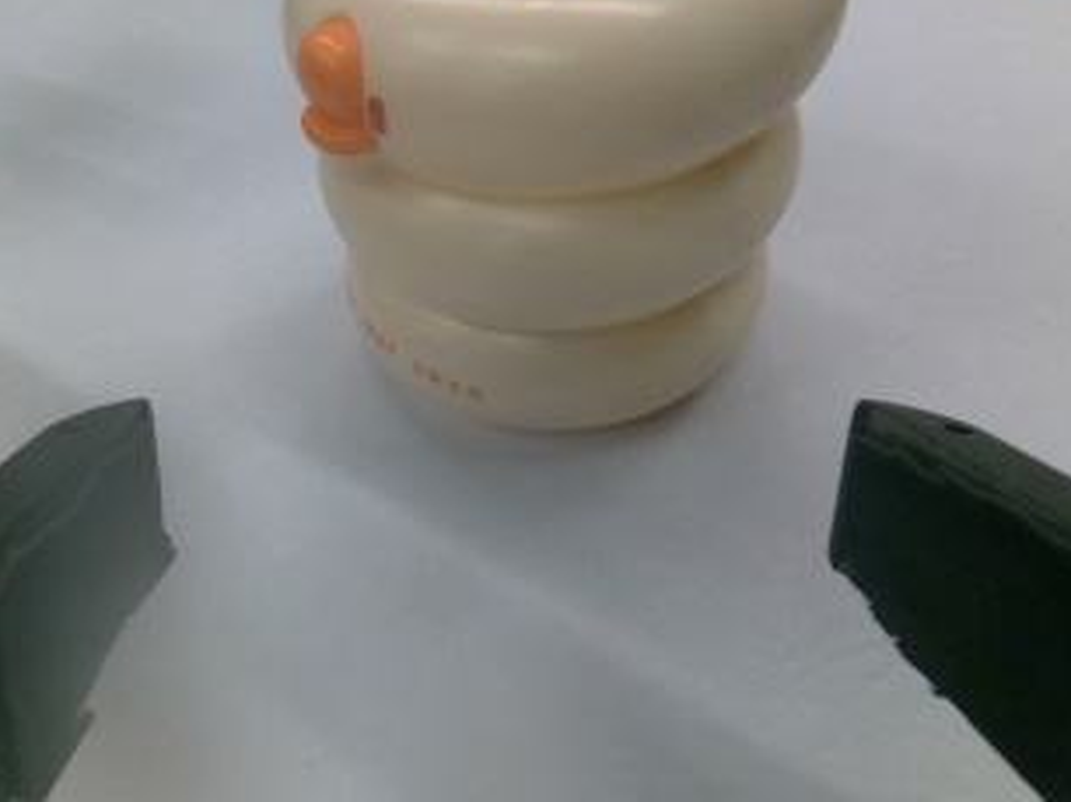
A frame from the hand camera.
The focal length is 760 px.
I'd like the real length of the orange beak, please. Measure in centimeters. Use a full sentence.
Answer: From one end to the other, the orange beak is roughly 2.0 cm.
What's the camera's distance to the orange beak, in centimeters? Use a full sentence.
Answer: The depth of the orange beak is 12.3 cm.
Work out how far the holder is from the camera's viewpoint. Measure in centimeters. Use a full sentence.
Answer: The depth at the holder is 12.6 cm.
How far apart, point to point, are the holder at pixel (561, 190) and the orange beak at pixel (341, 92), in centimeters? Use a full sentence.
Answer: The vector from the holder to the orange beak has a length of 3.9 cm.
